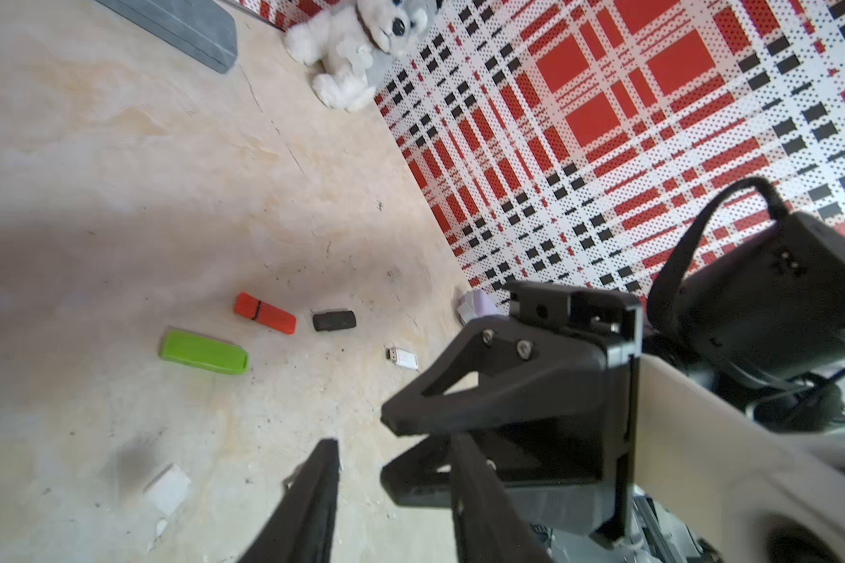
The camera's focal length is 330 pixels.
Must the jaws be moved left so they line up with the orange-red drive located at (253, 308)? Write 1 for yes and 0 for no.
1

How much approach distance remains between the fingertips and the orange-red drive located at (253, 308)?
Approximately 174 mm.

